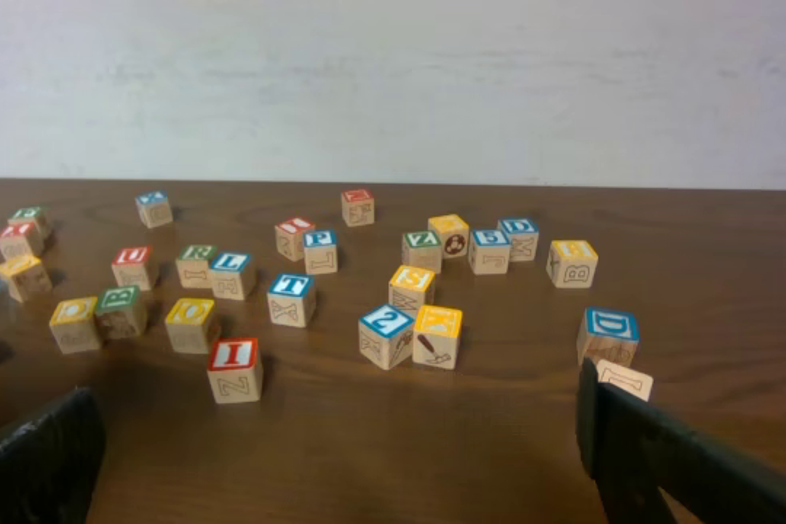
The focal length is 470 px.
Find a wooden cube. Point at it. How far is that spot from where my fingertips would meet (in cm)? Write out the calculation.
Where the fingertips would meet: at (336, 433), depth: about 9.5 cm
Wooden cube: at (236, 370), depth: about 29.9 cm
Ahead = object depth - fingertip depth = 29.9 - 9.5 = 20.4 cm
Right of the fingertips: about -6.4 cm
Down from the fingertips: about 3.5 cm
Straight-line distance = sqrt(ahead^2 + right^2 + down^2) = sqrt(20.4^2 + (-6.4)^2 + 3.5^2) = 21.7 cm
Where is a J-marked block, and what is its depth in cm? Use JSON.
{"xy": [609, 335], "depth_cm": 31.7}
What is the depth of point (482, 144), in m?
0.57
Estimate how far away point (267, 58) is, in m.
0.56
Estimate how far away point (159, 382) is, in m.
0.33
